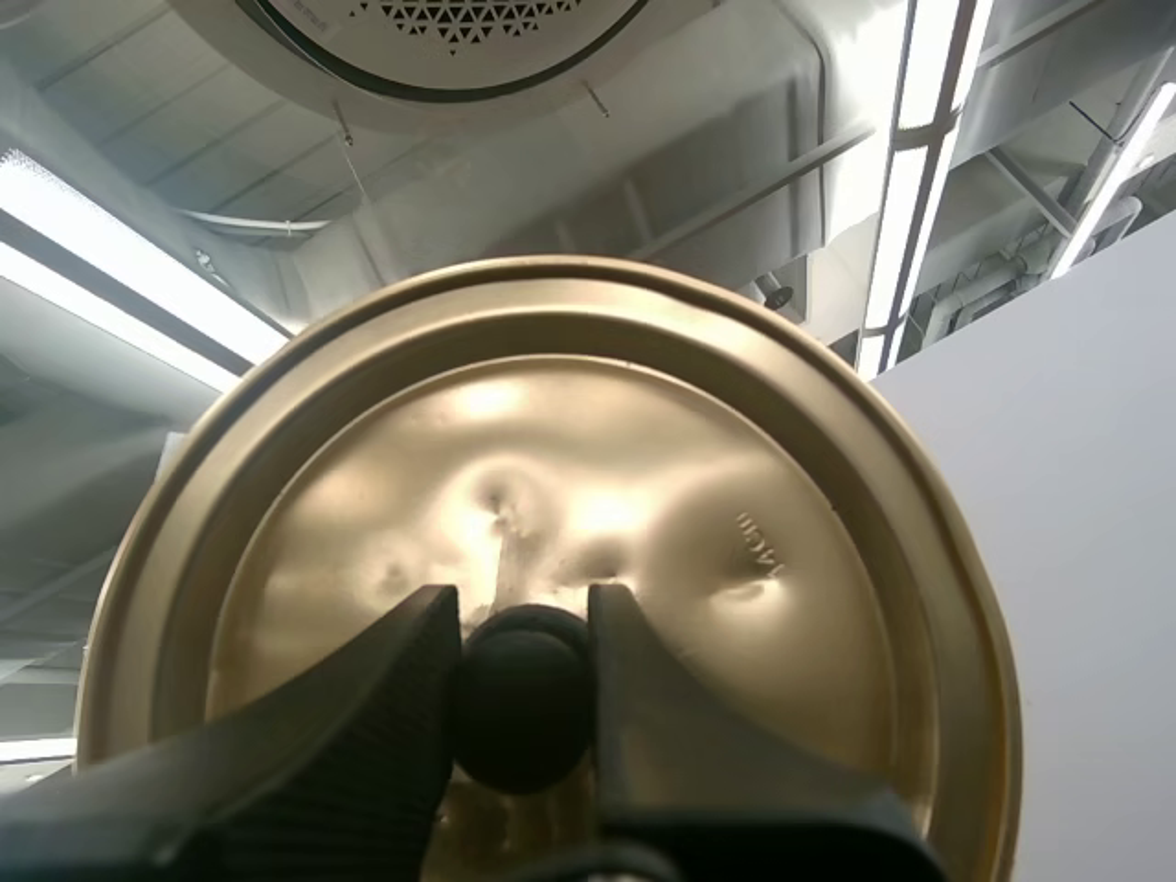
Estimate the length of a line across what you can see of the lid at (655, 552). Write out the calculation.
Real size ≈ 15.8 cm
Edges: (157, 487), (993, 597)
Size in pixels = √((993 - 157)² + (597 - 487)²) = 843 px
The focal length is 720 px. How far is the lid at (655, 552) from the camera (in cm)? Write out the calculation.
Distance from the camera = focal length × real size / size in pixels = 720 × 15.8 / 843 = 13.5 cm
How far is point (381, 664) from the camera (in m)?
0.089
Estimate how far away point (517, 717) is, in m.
0.110
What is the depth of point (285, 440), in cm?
14.1
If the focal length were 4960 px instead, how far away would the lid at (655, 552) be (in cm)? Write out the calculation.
Distance from the camera = focal length × real size / size in pixels = 4960 × 15.8 / 843 = 93.0 cm
